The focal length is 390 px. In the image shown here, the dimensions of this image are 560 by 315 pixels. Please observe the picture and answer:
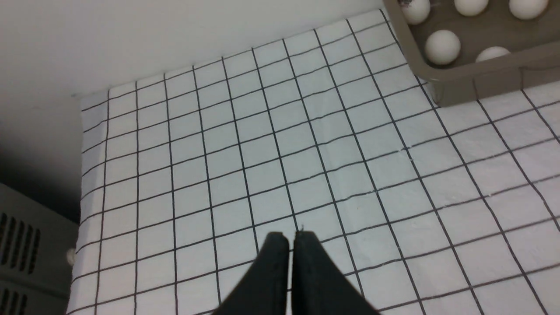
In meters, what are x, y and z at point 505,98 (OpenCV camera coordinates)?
(0.246, -0.071, 0.437)

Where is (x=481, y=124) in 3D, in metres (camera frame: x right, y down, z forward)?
(0.215, -0.042, 0.430)

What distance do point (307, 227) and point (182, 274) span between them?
0.147m

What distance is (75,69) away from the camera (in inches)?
22.86

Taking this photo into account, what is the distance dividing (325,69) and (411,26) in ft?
0.402

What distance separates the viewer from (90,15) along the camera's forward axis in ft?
1.697

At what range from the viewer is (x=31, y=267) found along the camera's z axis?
63.5 centimetres

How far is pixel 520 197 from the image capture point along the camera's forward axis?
382 millimetres

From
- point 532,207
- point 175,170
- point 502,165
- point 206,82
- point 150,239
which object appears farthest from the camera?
point 206,82

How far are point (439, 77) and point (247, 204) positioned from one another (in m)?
0.241

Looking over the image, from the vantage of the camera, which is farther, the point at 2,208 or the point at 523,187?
the point at 2,208

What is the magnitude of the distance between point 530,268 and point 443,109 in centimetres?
18.7

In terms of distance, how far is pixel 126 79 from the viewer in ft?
1.995

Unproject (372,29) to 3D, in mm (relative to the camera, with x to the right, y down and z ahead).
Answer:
(123, -180, 534)

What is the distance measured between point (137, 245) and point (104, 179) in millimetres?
117

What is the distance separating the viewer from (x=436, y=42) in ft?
1.508

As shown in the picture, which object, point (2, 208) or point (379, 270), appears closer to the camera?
point (379, 270)

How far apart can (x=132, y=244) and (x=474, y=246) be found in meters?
0.370

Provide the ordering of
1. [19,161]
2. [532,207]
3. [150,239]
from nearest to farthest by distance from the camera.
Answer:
[532,207], [150,239], [19,161]

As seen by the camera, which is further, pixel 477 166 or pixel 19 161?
pixel 19 161

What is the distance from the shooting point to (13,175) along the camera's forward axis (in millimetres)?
764

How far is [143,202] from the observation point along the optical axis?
49.4cm

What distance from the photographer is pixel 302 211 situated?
1.422ft
